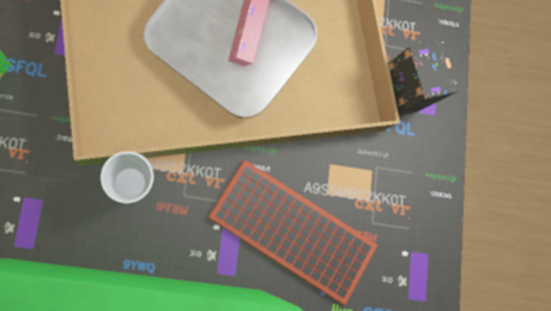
What's the z-distance of the spot at 182,28 from the camera?

105.1 cm

What's the z-distance of the tray @ 209,34 from the camera?

104.9 cm

What's the z-distance of the cup @ 127,177 from the camera?

100.2 cm

What's the z-distance of the box @ 253,13 from the camera?

100.0 cm

What's the z-distance of the spot at 226,306 from the camera?

72.5 cm

What's the z-distance of the spot at 60,214 from the camera?

97.0 cm

Along the viewing direction, how far away is the spot at 228,220?

101.7 cm

